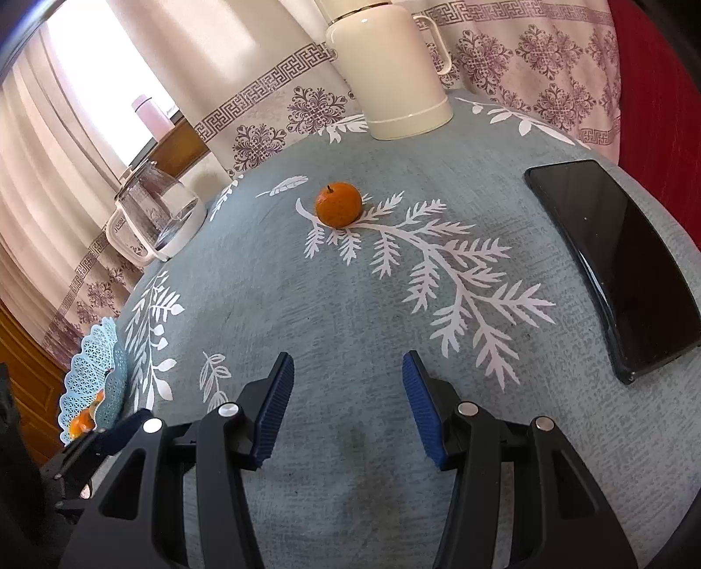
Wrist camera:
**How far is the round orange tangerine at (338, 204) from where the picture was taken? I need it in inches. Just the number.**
8.3

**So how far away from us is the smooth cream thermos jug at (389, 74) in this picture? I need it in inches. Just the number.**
9.4

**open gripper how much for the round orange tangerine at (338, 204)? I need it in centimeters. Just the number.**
4.1

